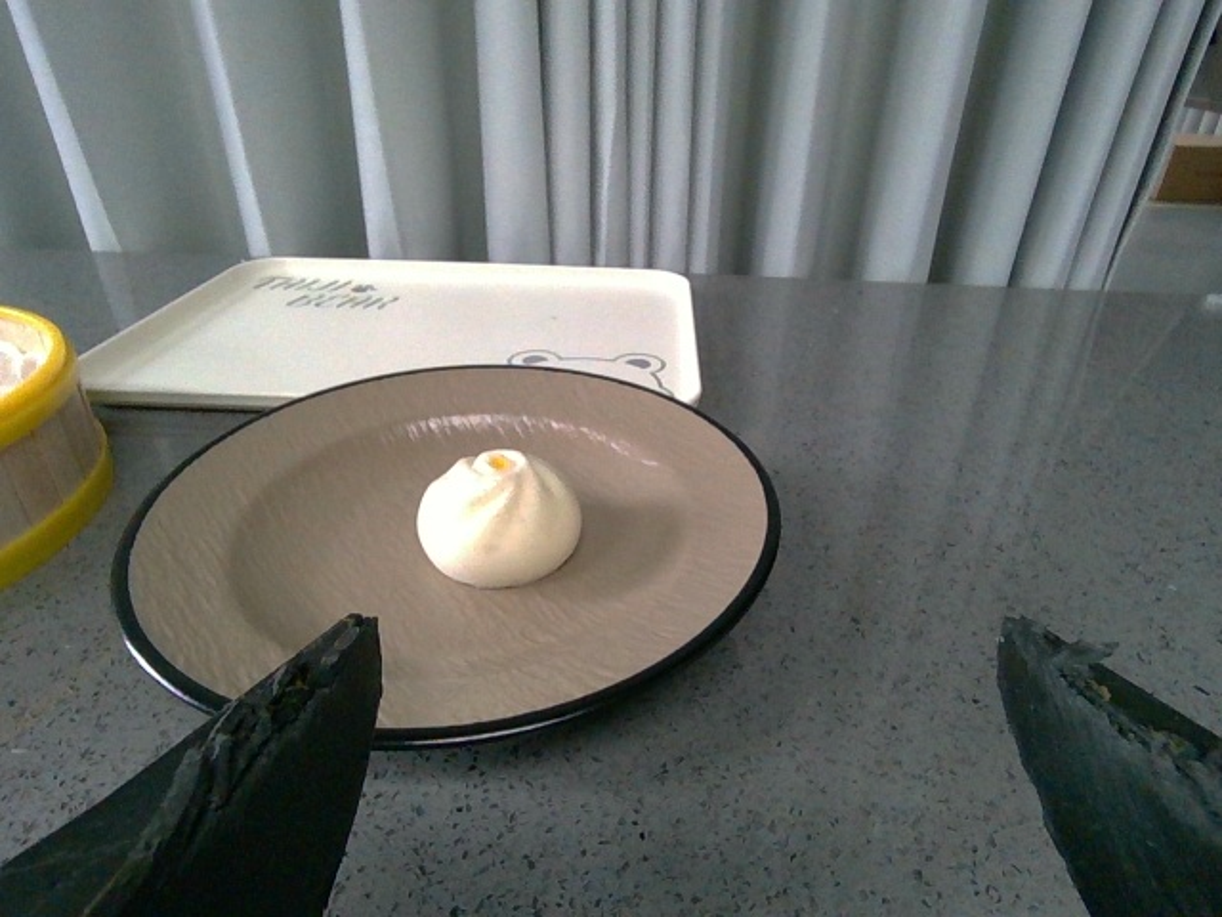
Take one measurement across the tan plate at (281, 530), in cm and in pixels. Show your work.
Actual size ≈ 20.7 cm
Edges: (116, 581), (778, 530)
Size in pixels = √((778 − 116)² + (581 − 530)²) = 664 px
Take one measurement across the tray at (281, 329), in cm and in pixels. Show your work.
Actual size ≈ 38.6 cm
Edges: (117, 334), (693, 329)
Size in pixels = √((693 − 117)² + (334 − 329)²) = 576 px
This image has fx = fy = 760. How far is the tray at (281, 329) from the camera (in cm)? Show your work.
Distance = focal length × actual size ÷ size in pixels = 760 × 38.6 ÷ 576 = 50.9 cm
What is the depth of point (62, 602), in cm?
29.2
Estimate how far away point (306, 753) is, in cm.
7.9
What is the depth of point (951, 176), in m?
0.66
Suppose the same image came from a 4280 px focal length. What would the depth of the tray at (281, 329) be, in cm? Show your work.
Distance = focal length × actual size ÷ size in pixels = 4280 × 38.6 ÷ 576 = 286.8 cm
